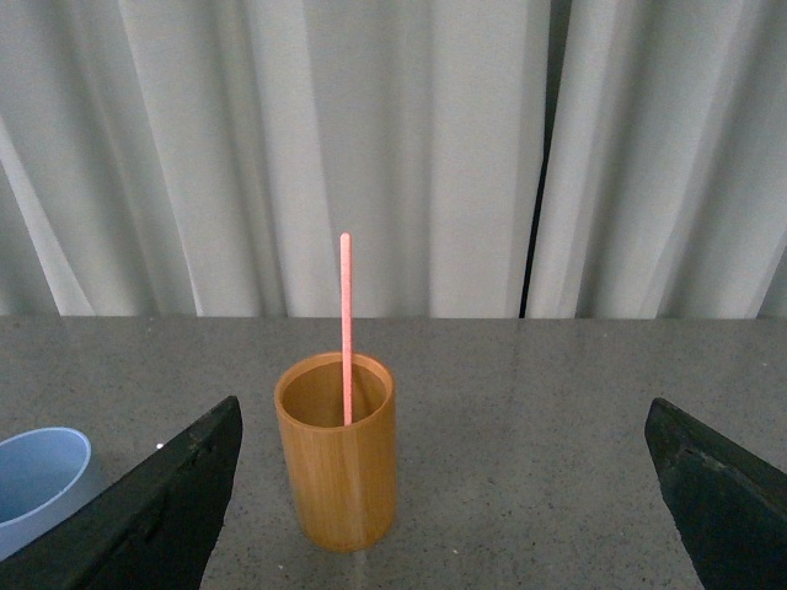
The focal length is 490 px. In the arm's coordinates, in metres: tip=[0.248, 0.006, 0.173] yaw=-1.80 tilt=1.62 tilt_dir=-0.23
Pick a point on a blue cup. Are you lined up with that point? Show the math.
Blue cup: at (51, 473)
Spot straight below the gripper: below the picture
Offset right in the picture ≈ -0.255 m
Offset up in the picture ≈ 0.168 m
Picture right, in the arm's axes = (cos(yaw), sin(yaw)) = (cos(-1.80), sin(-1.80)) = (-0.227, -0.974)
Picture up, in the arm's axes = (-sin(yaw), cos(yaw)) = (0.974, -0.227)
Move = offset right × picture right + offset up × picture up = -0.255 × (-0.227, -0.974) + 0.168 × (0.974, -0.227) = (0.222, 0.210) m
New position = tip + move = (0.248, 0.006) + (0.222, 0.210) = (0.470, 0.216) m
Length of the move = √(0.222² + 0.210²) = 0.306 m
Lined up (within 0.02 m)? 0.306 ≥ 0.02, so no
